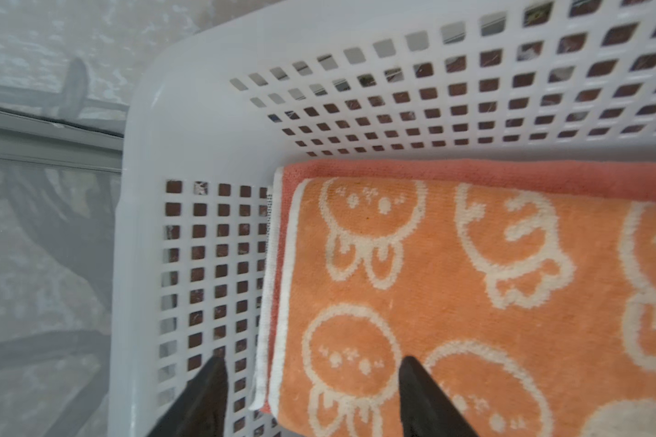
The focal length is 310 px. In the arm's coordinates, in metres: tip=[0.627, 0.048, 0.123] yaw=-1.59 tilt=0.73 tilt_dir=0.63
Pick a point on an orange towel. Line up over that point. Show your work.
Orange towel: at (573, 310)
Spot straight below the gripper: (374, 322)
Offset right in the image ≈ 0.078 m
Offset up in the image ≈ 0.013 m
Image right, in the arm's axes = (cos(yaw), sin(yaw)) = (cos(-1.59), sin(-1.59)) = (-0.019, -1.000)
Image up, in the arm's axes = (-sin(yaw), cos(yaw)) = (1.000, -0.019)
Move = offset right × image right + offset up × image up = 0.078 × (-0.019, -1.000) + 0.013 × (1.000, -0.019) = (0.012, -0.078) m
Target = tip + move = (0.627, 0.048) + (0.012, -0.078) = (0.639, -0.030) m
Distance to move = √(0.012² + (-0.078)²) = 0.079 m
Lined up already (within 0.02 m)? 0.079 ≥ 0.02, so no
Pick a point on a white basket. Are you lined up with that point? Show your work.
White basket: at (253, 96)
Spot straight below the gripper: (374, 322)
Offset right in the image ≈ -0.042 m
Offset up in the image ≈ 0.100 m
Image right, in the arm's axes = (cos(yaw), sin(yaw)) = (cos(-1.59), sin(-1.59)) = (-0.019, -1.000)
Image up, in the arm's axes = (-sin(yaw), cos(yaw)) = (1.000, -0.019)
Move = offset right × image right + offset up × image up = -0.042 × (-0.019, -1.000) + 0.100 × (1.000, -0.019) = (0.101, 0.040) m
Target = tip + move = (0.627, 0.048) + (0.101, 0.040) = (0.728, 0.088) m
Distance to move = √(0.101² + 0.040²) = 0.109 m
Lined up (within 0.02 m)? 0.109 ≥ 0.02, so no
